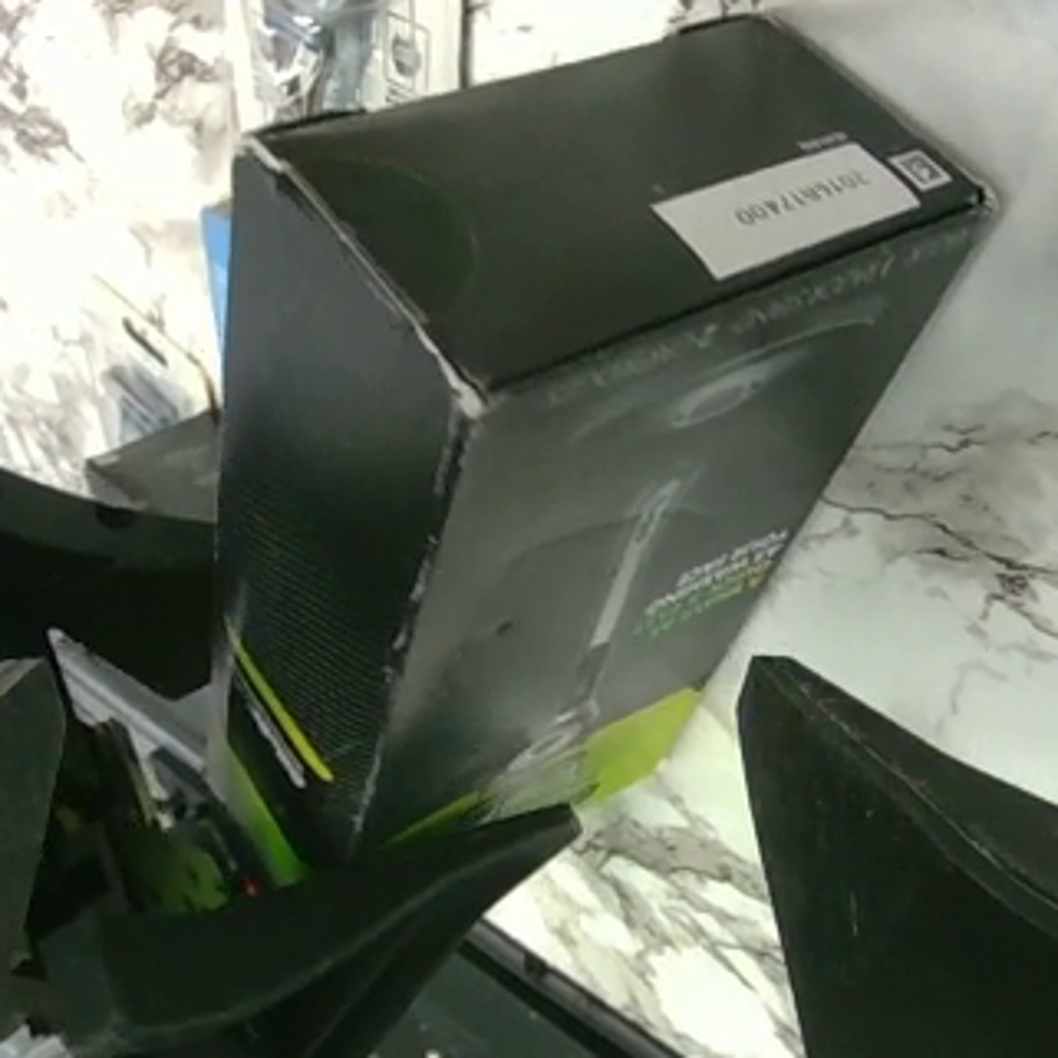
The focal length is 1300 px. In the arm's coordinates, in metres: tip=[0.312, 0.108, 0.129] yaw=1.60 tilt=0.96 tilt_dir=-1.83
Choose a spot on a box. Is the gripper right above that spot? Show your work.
Box: at (575, 321)
Spot straight below the gripper: (1004, 378)
Offset right in the picture ≈ -0.011 m
Offset up in the picture ≈ 0.031 m
Picture right, in the arm's axes = (cos(yaw), sin(yaw)) = (cos(1.60), sin(1.60)) = (-0.029, 1.000)
Picture up, in the arm's axes = (-sin(yaw), cos(yaw)) = (-1.000, -0.029)
Move = offset right · picture right + offset up · picture up = -0.011 · (-0.029, 1.000) + 0.031 · (-1.000, -0.029) = (-0.031, -0.012) m
Goal = tip + move = (0.312, 0.108) + (-0.031, -0.012) = (0.281, 0.096) m
Distance to move = √((-0.031)² + (-0.012)²) = 0.033 m
Lined up (within 0.02 m)? 0.033 ≥ 0.02, so no
